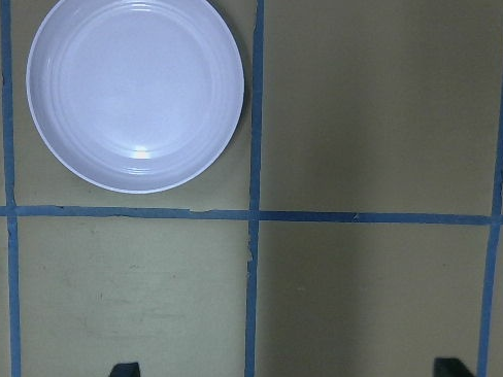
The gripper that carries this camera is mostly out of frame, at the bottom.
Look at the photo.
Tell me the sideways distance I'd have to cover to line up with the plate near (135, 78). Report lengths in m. Left by 0.123 metres
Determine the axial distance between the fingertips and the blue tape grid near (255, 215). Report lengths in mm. 323 millimetres
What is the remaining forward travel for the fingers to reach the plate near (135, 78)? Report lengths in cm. 31.8 centimetres
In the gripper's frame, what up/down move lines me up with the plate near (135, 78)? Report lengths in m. Up by 0.139 metres
